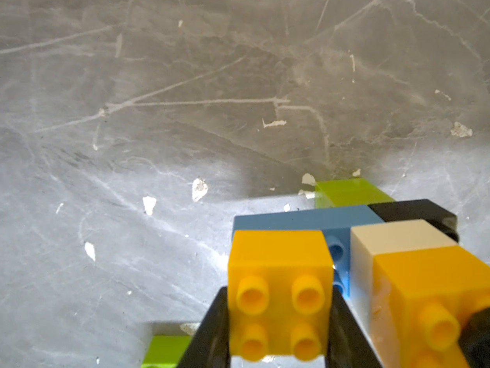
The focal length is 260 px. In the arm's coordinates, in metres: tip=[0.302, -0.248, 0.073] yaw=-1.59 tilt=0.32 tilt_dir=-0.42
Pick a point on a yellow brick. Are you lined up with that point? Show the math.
Yellow brick: at (278, 251)
Going straight down, the gripper lands at: (274, 302)
Gap right in the image ≈ 0.001 m
Gap up in the image ≈ 0.021 m
Image right, in the arm's axes = (cos(yaw), sin(yaw)) = (cos(-1.59), sin(-1.59)) = (-0.019, -1.000)
Image up, in the arm's axes = (-sin(yaw), cos(yaw)) = (1.000, -0.019)
Move = gap right · image right + gap up · image up = 0.001 · (-0.019, -1.000) + 0.021 · (1.000, -0.019) = (0.021, -0.001) m
Target = tip + move = (0.302, -0.248) + (0.021, -0.001) = (0.323, -0.249) m
Distance to move = √(0.021² + (-0.001)²) = 0.021 m
Lined up (within 0.02 m)? 0.021 ≥ 0.02, so no
